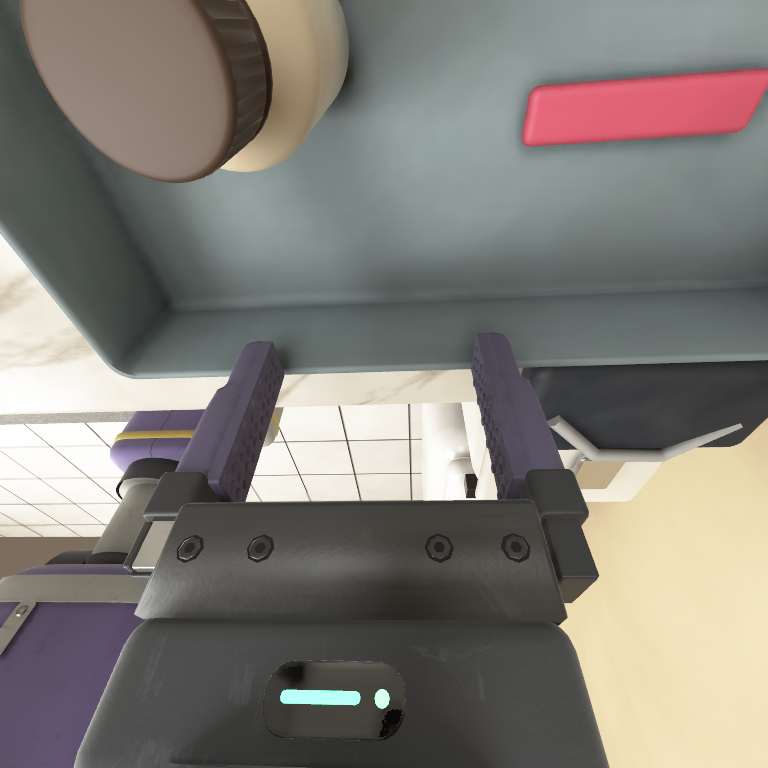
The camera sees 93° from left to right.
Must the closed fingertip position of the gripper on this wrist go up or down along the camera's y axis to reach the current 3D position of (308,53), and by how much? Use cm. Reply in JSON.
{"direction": "up", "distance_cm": 4.6}

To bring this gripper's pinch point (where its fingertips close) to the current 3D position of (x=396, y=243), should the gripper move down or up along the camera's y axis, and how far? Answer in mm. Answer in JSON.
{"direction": "up", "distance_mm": 47}

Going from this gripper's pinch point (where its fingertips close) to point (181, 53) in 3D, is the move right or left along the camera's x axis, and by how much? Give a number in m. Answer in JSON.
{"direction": "left", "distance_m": 0.020}

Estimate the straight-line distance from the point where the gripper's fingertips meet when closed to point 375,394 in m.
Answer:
0.09

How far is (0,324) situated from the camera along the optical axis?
189 mm

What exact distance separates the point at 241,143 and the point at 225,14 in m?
0.01

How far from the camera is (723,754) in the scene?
0.70 m

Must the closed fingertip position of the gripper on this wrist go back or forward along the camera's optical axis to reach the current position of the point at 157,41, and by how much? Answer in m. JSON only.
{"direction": "back", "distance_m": 0.088}

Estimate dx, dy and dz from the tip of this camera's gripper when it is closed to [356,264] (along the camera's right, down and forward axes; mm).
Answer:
(-8, -41, 26)

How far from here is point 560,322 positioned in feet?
0.48

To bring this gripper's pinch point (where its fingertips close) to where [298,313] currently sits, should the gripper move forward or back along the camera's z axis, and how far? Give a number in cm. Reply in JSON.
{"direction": "forward", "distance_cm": 3.4}

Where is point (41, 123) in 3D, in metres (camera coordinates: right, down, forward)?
(-0.106, -0.081, 0.113)

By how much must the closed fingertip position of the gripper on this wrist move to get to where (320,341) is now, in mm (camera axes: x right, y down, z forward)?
(-23, -7, 19)

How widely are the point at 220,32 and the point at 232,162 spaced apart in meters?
0.03

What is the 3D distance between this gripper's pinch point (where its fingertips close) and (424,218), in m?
0.06

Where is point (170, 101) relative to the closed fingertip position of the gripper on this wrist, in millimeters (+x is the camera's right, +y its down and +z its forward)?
(-23, -25, -85)

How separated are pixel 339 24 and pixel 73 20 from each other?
73 millimetres

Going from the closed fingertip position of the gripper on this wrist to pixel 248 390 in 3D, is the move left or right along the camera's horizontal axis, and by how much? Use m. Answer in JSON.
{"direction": "left", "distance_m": 0.037}

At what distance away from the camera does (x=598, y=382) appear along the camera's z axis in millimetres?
173

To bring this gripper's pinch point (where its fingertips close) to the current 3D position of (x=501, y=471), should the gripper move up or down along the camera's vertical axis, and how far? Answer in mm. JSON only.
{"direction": "down", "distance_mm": 33}
